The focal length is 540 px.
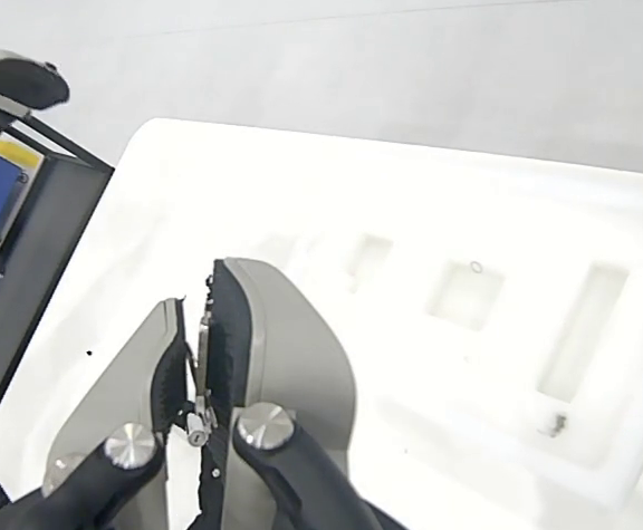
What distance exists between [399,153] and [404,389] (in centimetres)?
22.1

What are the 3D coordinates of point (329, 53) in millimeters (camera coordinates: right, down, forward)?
(14, -614, 1589)

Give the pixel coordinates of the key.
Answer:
(194, 402)

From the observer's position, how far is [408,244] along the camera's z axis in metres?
0.485

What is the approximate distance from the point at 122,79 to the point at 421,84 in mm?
1406

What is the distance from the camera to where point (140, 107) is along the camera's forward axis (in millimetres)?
2039

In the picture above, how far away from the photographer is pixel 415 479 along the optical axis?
0.436 meters

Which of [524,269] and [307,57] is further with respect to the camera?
[307,57]

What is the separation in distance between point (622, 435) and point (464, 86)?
3.617ft

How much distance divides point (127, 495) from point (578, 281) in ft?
1.290

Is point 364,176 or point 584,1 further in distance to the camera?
point 584,1

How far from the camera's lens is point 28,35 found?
306.3 centimetres

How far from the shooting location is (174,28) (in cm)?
210.3

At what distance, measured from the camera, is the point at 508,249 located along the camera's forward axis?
1.449 ft

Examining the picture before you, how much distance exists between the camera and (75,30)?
8.696 feet

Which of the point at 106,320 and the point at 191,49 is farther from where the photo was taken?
the point at 191,49

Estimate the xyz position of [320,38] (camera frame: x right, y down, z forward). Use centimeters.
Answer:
(-1.2, -67.5, 163.0)

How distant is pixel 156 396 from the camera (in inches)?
3.86
